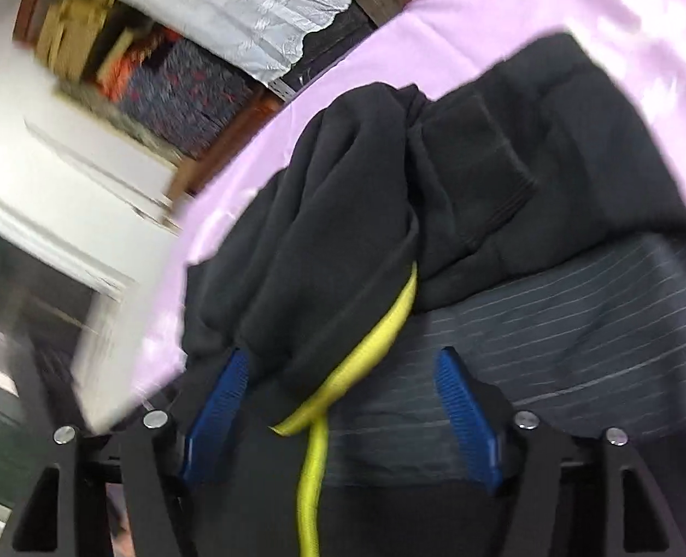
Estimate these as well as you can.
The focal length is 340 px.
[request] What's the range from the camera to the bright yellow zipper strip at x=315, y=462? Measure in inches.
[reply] 6.0 in
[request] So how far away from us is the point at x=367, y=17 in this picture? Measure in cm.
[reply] 84.2 cm
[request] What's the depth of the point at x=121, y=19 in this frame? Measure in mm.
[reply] 860 mm
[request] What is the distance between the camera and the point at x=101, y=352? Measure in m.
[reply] 1.016 m
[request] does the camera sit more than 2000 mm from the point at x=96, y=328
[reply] Nope
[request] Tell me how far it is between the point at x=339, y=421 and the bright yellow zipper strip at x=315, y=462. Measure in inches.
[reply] 1.0 in
